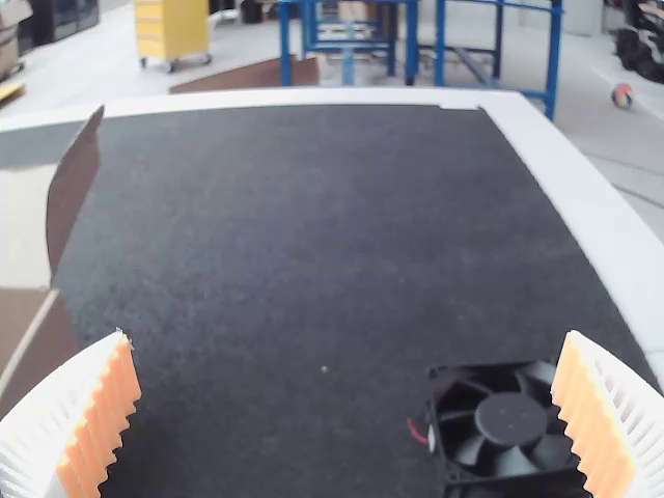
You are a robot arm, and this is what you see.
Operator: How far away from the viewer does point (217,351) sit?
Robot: Approx. 401 mm.
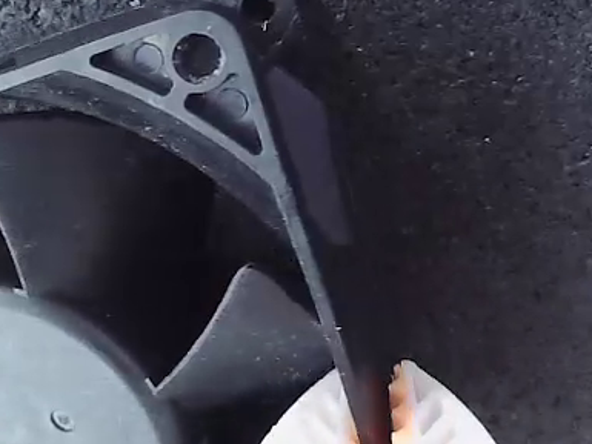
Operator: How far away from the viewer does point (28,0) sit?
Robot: Approx. 109 mm.
